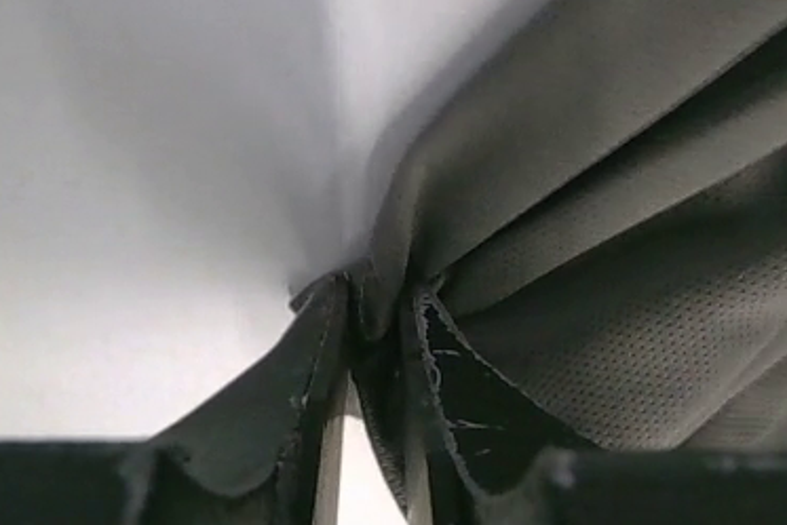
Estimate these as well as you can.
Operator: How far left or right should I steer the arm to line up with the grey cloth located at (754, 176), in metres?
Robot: right 0.063
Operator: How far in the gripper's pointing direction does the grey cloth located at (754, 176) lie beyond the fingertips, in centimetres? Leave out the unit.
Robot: 0.7
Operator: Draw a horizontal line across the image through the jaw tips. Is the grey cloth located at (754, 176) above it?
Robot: yes
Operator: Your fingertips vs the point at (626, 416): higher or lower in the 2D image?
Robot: higher
